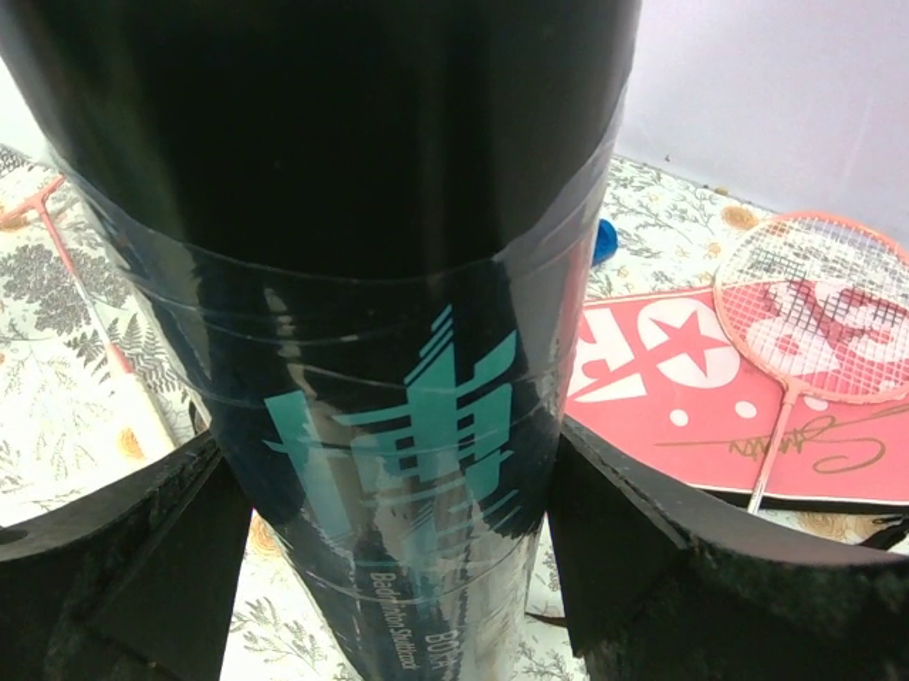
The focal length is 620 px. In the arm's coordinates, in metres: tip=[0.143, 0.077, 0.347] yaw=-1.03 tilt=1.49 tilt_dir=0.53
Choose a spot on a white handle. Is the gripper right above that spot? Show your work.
White handle: pixel (132, 397)
Spot straight below the gripper: (394, 651)
Error right in the picture ≈ -0.218 m
Error up in the picture ≈ 0.188 m
Picture right, in the arm's axes = (cos(yaw), sin(yaw)) = (cos(-1.03), sin(-1.03)) = (0.515, -0.857)
Picture up, in the arm's axes = (-sin(yaw), cos(yaw)) = (0.857, 0.515)
Move = error right × picture right + error up × picture up = -0.218 × (0.515, -0.857) + 0.188 × (0.857, 0.515) = (0.049, 0.284) m
New position = tip + move = (0.143, 0.077) + (0.049, 0.284) = (0.192, 0.361) m
Length of the move = √(0.049² + 0.284²) = 0.288 m
Lined up (within 0.02 m)? 0.288 ≥ 0.02, so no
